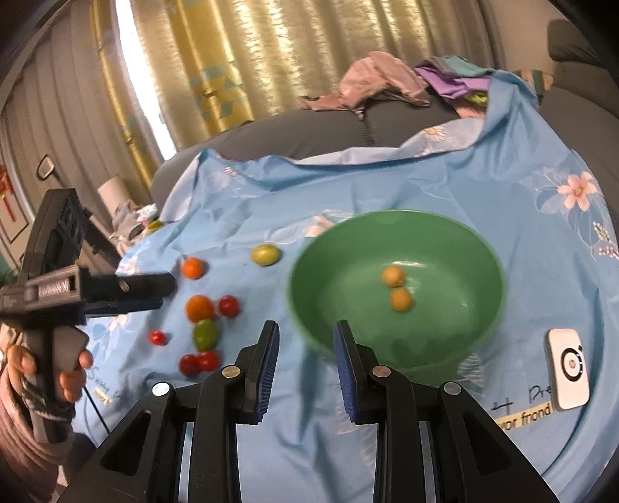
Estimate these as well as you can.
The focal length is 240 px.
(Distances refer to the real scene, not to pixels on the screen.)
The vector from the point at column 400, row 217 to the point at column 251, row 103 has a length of 40 in.
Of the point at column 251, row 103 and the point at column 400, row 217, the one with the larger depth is the point at column 251, row 103.
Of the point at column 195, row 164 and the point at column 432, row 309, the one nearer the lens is the point at column 432, row 309.
